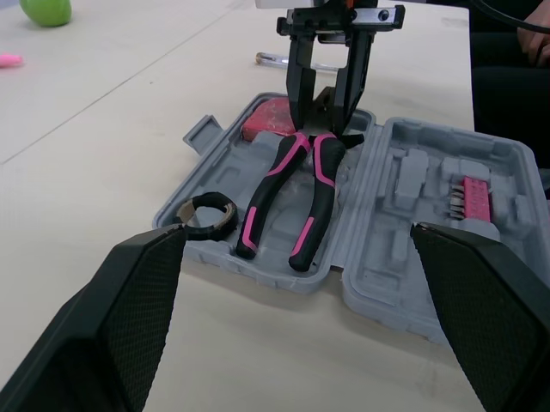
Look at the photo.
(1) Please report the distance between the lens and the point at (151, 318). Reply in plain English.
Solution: From the viewpoint of this photo, the point at (151, 318) is 7.5 cm away.
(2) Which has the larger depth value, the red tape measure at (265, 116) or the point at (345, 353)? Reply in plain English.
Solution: When the red tape measure at (265, 116) and the point at (345, 353) are compared by camera distance, the farther is the red tape measure at (265, 116).
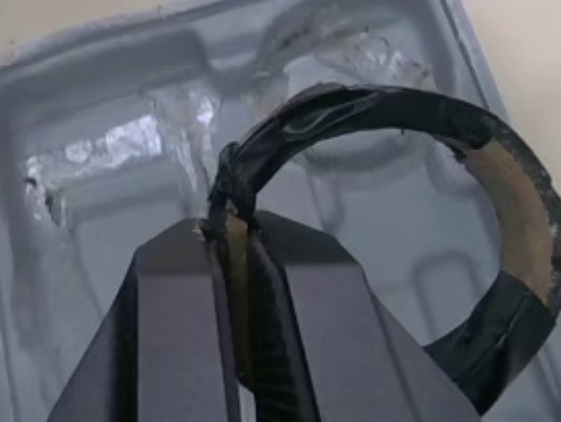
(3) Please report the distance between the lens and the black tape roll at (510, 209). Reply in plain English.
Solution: From the viewpoint of this photo, the black tape roll at (510, 209) is 9.2 cm away.
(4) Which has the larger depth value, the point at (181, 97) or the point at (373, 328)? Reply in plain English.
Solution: When the point at (181, 97) and the point at (373, 328) are compared by camera distance, the farther is the point at (181, 97).
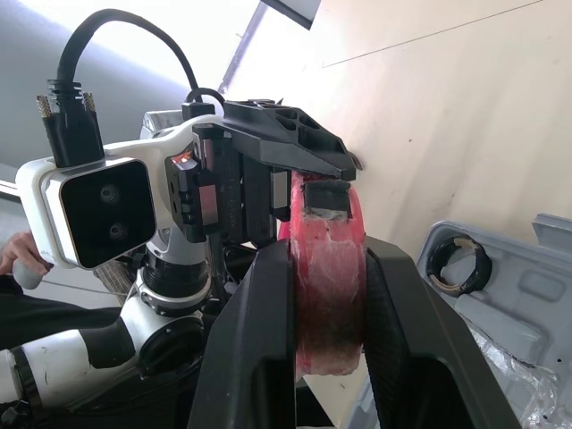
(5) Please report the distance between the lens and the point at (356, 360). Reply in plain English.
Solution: From the viewpoint of this photo, the point at (356, 360) is 8.1 cm away.
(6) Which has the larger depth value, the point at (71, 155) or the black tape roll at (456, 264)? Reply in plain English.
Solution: When the point at (71, 155) and the black tape roll at (456, 264) are compared by camera distance, the farther is the black tape roll at (456, 264).
